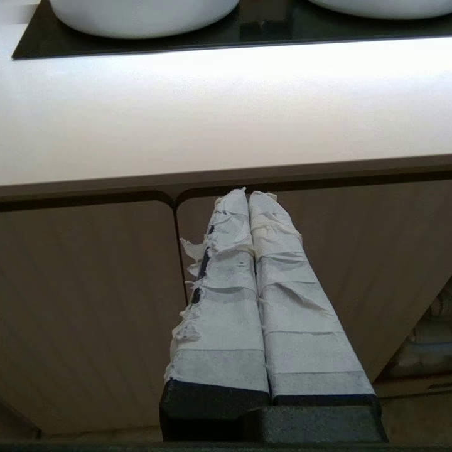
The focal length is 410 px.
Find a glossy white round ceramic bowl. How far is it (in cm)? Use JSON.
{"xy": [125, 19], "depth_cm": 61.1}
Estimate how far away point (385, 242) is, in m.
0.565
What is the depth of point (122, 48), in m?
0.638
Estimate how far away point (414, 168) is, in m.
0.479
